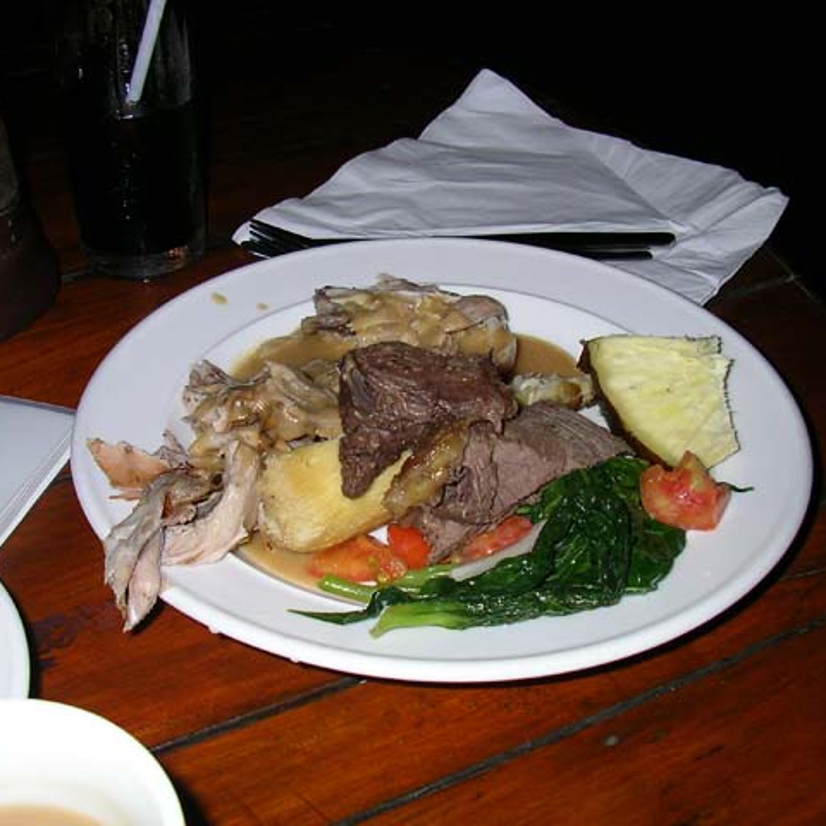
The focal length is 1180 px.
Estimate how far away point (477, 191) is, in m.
0.64
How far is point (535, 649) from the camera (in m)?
0.44
